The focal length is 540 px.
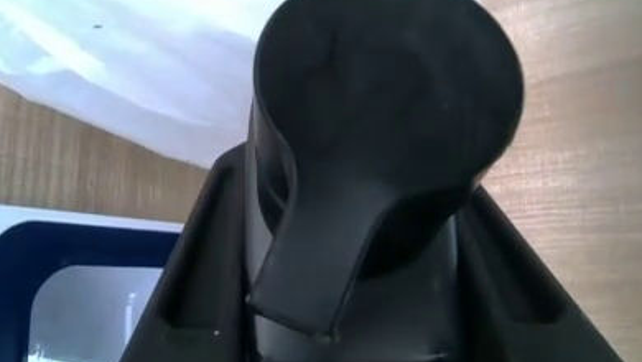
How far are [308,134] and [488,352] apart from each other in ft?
0.144

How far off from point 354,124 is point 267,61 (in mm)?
13

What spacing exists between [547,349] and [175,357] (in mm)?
52

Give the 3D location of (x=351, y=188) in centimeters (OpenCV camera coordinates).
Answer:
(0.3, 0.1, 6.2)

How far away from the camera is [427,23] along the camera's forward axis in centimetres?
6.7

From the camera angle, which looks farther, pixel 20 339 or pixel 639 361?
pixel 639 361

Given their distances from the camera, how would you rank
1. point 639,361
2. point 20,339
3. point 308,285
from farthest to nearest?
point 639,361
point 20,339
point 308,285

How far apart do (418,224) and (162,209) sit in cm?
19.5

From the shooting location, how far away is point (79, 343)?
0.462 ft

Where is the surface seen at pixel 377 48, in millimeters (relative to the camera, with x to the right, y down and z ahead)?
(7, -16, 66)

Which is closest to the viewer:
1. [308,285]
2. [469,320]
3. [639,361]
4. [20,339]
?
[308,285]

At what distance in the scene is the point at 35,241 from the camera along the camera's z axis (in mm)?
133

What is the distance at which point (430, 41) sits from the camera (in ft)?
0.219

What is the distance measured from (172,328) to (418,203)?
0.041 meters

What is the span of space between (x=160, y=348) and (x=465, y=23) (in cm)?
6.0

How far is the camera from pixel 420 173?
0.062 m

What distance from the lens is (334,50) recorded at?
0.216 feet

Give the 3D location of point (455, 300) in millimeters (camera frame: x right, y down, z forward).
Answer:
(21, 19, 86)

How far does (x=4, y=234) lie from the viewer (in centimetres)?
12.7

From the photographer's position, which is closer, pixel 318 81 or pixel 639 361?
pixel 318 81

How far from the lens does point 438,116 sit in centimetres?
6.4

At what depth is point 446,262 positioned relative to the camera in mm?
86

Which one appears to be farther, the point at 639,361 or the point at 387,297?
the point at 639,361
